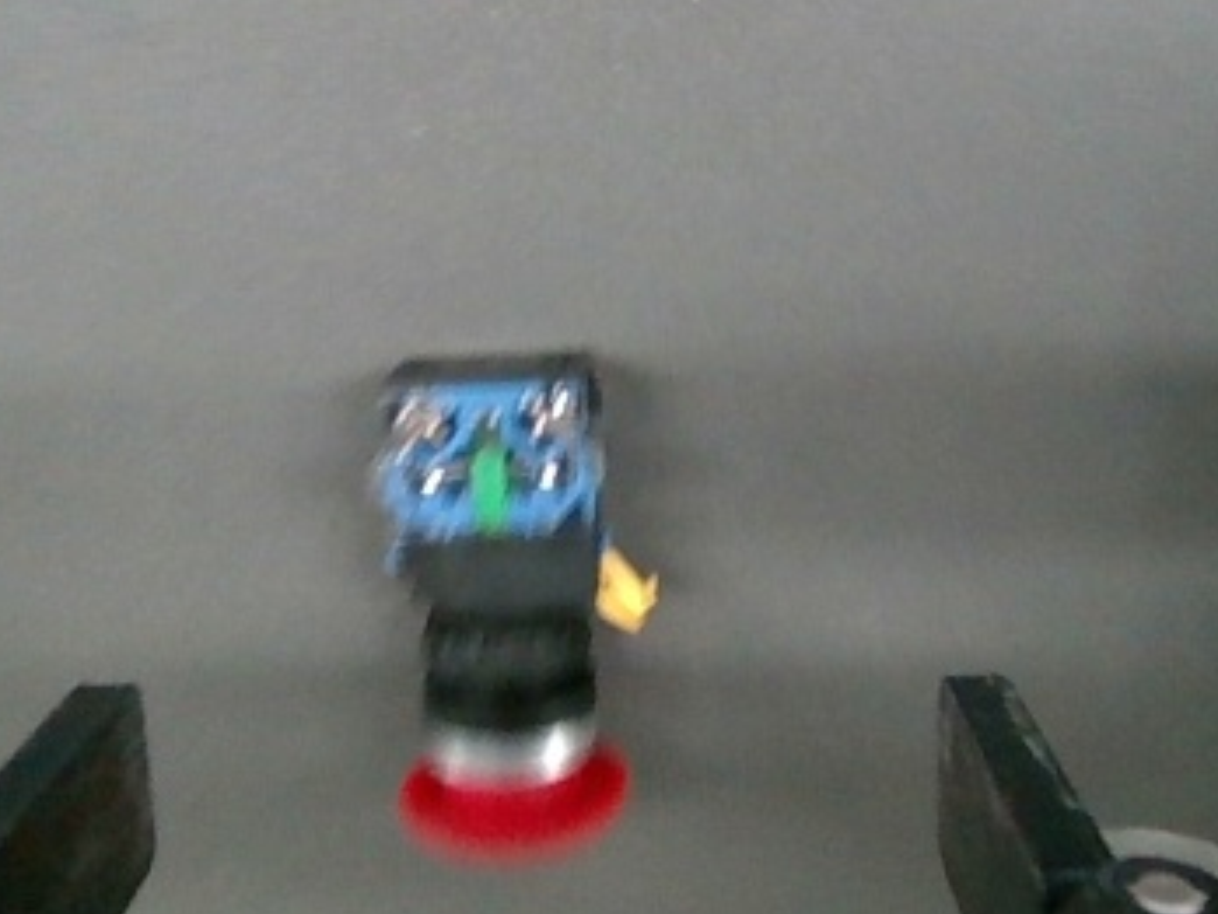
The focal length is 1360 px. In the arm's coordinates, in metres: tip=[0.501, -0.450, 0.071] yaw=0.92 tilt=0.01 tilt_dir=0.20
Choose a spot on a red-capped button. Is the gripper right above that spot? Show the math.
Red-capped button: at (498, 590)
Spot straight below the gripper: (566, 612)
Gap right in the picture ≈ -0.011 m
Gap up in the picture ≈ 0.004 m
Picture right, in the arm's axes = (cos(yaw), sin(yaw)) = (cos(0.92), sin(0.92)) = (0.606, 0.796)
Picture up, in the arm's axes = (-sin(yaw), cos(yaw)) = (-0.796, 0.606)
Move = gap right · picture right + gap up · picture up = -0.011 · (0.606, 0.796) + 0.004 · (-0.796, 0.606) = (-0.010, -0.006) m
New position = tip + move = (0.501, -0.450) + (-0.010, -0.006) = (0.491, -0.456) m
Distance to move = √((-0.010)² + (-0.006)²) = 0.012 m
Lined up (within 0.02 m)? 0.012 < 0.02, so yes
